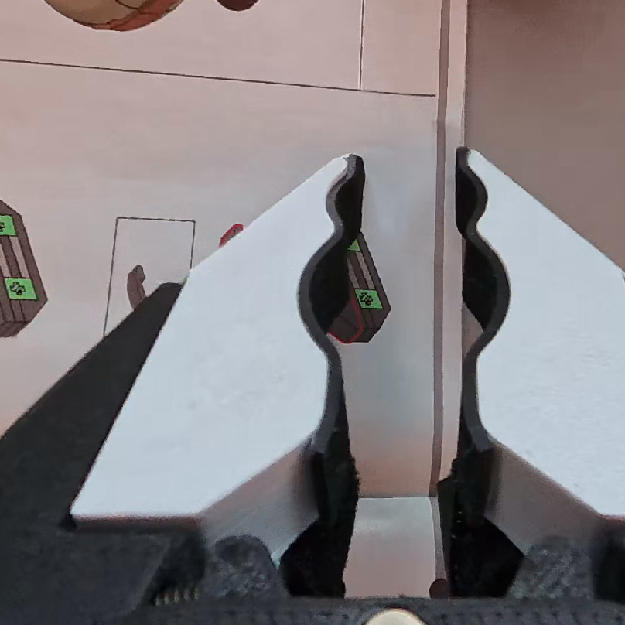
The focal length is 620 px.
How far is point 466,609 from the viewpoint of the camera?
56mm

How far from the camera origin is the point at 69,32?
0.149 m

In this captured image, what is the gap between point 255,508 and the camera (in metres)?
0.073

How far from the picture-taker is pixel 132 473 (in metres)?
0.076

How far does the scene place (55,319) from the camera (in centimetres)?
15.1

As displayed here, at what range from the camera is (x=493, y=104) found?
15.3cm
